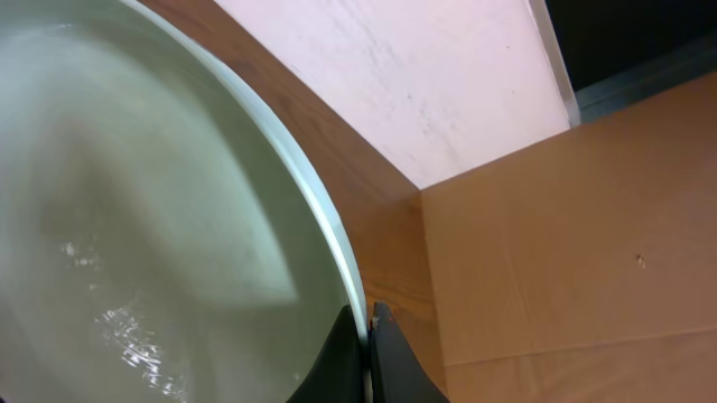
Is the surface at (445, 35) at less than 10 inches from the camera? no
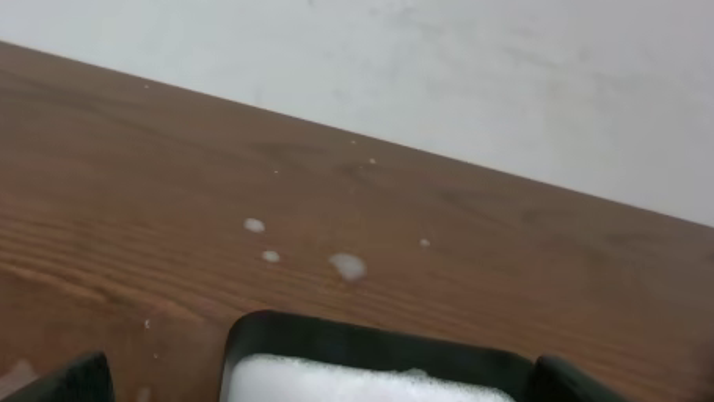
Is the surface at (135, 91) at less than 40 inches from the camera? yes
